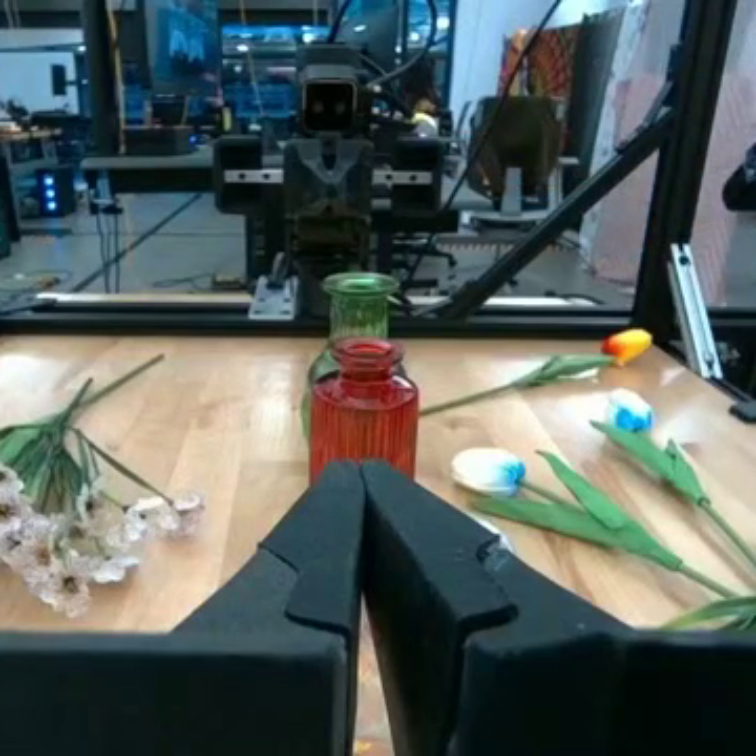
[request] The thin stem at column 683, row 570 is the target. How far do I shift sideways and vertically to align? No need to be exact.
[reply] right by 20 cm, then down by 16 cm
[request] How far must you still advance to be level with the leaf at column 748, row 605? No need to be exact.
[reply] ~17 cm
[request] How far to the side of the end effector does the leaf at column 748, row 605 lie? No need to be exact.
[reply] right by 20 cm
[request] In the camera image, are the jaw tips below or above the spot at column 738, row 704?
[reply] above
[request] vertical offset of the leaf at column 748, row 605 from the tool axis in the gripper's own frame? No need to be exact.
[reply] down by 15 cm
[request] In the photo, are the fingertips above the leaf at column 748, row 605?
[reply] yes
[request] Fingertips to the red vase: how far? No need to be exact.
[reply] ~21 cm
